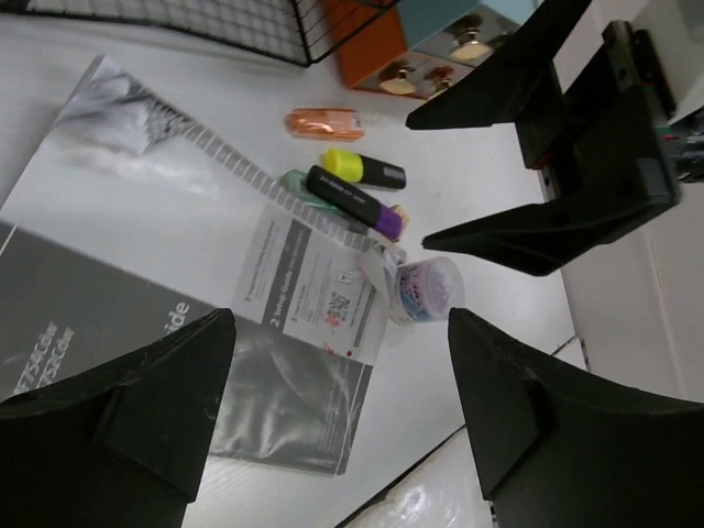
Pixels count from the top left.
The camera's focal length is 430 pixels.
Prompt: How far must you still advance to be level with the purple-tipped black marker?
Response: 18.7 centimeters

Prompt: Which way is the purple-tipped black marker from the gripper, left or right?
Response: left

